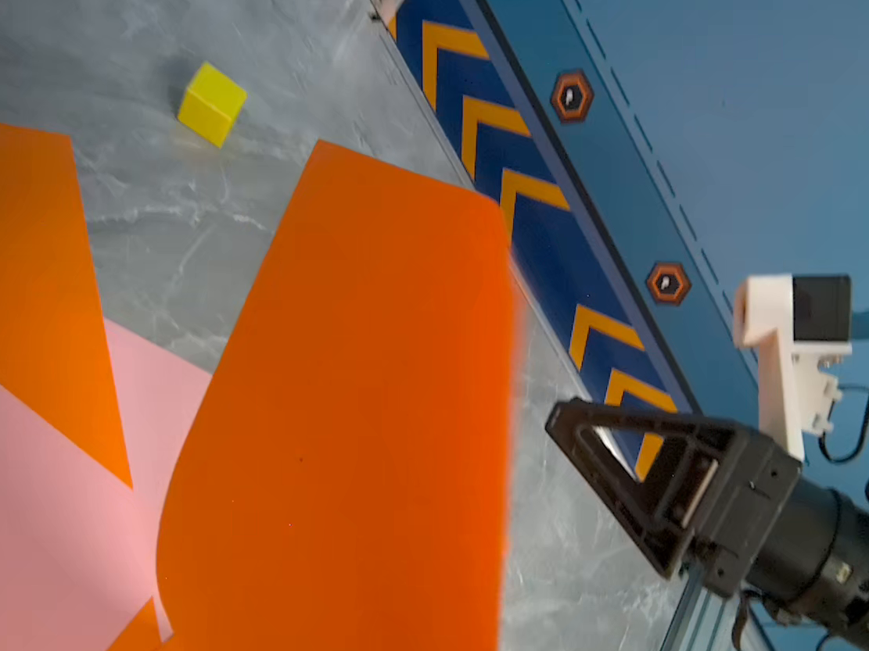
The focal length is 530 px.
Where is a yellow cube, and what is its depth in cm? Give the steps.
Location: (213, 96)
Endpoints: (194, 131), (229, 78)
Apparent size = sqrt((229 - 194)^2 + (131 - 78)^2) = 64 px
Real size ≈ 4.0 cm
Distance = focal length * real size / apparent size = 530 * 4.0 / 64 = 33.1 cm
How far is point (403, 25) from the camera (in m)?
0.580
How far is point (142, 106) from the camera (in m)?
0.342
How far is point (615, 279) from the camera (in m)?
0.570
